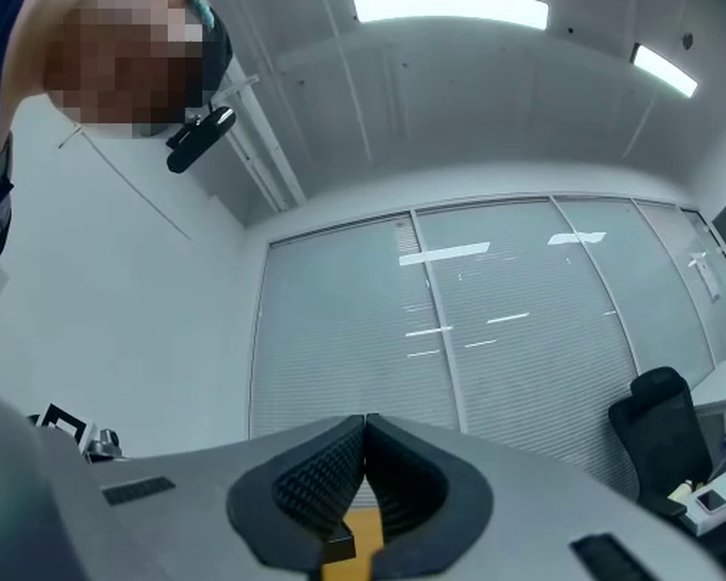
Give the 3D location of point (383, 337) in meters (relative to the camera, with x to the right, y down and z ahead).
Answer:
(0.103, 0.233, 1.047)

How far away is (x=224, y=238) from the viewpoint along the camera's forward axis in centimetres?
139.8

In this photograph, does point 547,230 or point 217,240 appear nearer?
point 547,230

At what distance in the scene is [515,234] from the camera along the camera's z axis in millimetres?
1162

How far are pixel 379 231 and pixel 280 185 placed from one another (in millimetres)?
871

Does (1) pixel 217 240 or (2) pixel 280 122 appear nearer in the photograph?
(1) pixel 217 240

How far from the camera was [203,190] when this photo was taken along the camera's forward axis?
1251mm

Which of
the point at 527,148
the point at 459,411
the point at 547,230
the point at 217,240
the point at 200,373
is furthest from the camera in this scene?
the point at 527,148

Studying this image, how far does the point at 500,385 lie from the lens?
82.5 cm

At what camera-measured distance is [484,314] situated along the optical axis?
0.990 metres

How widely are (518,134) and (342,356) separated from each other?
8.599ft

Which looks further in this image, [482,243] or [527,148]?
[527,148]

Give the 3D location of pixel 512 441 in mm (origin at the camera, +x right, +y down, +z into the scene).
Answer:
(655, 641, 698)

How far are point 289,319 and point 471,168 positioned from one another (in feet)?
5.660

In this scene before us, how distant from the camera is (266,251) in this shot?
58.06 inches

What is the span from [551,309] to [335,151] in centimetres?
220.2

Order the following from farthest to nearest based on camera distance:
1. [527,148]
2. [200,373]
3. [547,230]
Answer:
[527,148]
[547,230]
[200,373]

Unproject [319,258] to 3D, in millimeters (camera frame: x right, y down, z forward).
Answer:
(-277, -202, 1360)

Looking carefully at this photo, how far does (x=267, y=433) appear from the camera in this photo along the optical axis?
0.915 m

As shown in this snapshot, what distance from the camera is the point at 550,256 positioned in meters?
1.050

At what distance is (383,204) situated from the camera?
4.803 ft

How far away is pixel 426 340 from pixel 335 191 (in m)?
1.323

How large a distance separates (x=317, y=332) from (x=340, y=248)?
549 millimetres
